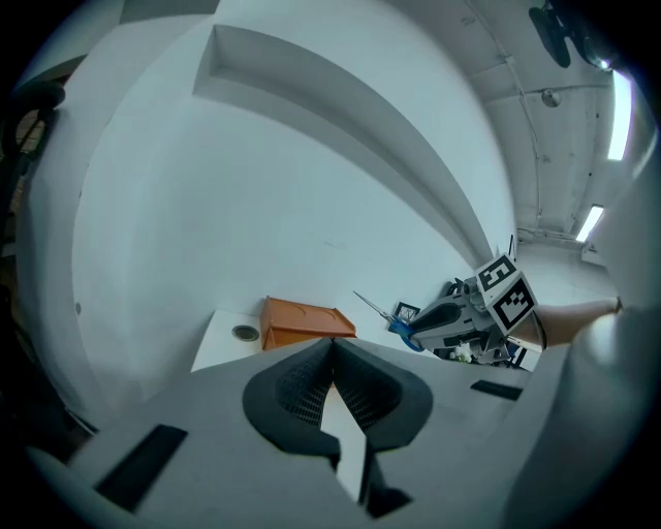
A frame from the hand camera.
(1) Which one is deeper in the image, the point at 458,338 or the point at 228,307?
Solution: the point at 228,307
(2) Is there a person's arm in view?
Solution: Yes, a bare forearm is visible on the right.
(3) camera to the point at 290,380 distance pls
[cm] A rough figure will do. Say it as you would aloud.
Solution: six centimetres
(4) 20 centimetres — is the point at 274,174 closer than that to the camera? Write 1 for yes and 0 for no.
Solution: 0
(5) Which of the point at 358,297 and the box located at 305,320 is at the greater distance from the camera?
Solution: the point at 358,297
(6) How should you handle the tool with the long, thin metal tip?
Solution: Grip it by its blue handle and keep the thin tip pointed away from people.
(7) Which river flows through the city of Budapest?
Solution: The Danube flows through Budapest.
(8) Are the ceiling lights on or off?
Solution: Switched on
